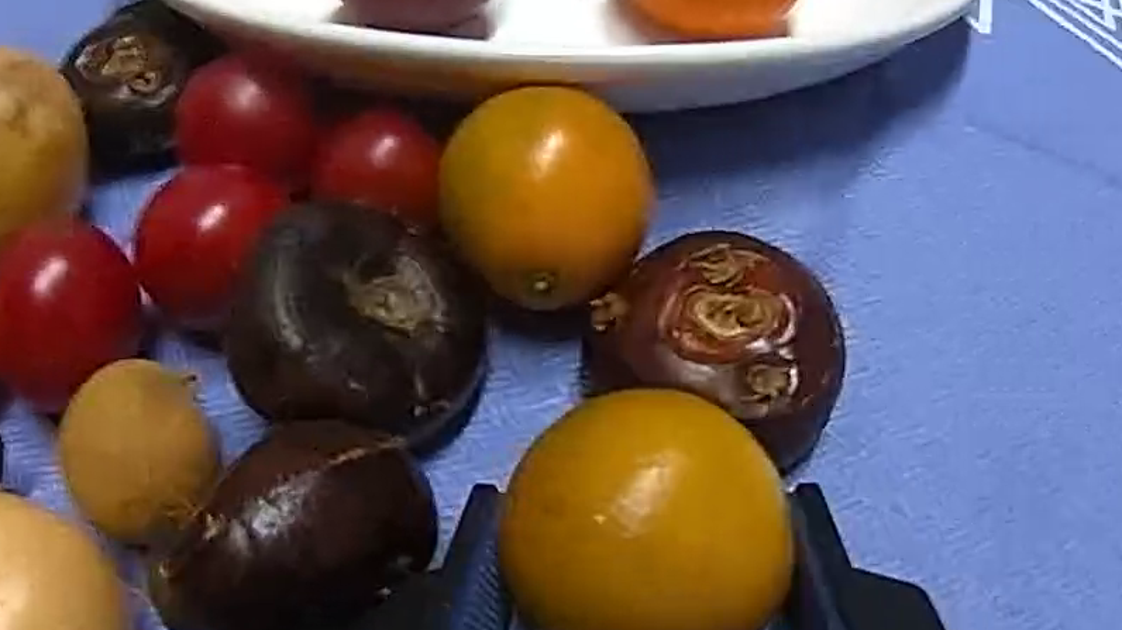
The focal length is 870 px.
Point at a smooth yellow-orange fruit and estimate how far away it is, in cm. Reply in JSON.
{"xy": [643, 523], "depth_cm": 9.5}
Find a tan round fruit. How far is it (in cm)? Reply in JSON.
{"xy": [143, 460], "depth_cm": 10.8}
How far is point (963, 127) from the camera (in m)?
0.201
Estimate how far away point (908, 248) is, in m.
0.174
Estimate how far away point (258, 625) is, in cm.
9.0
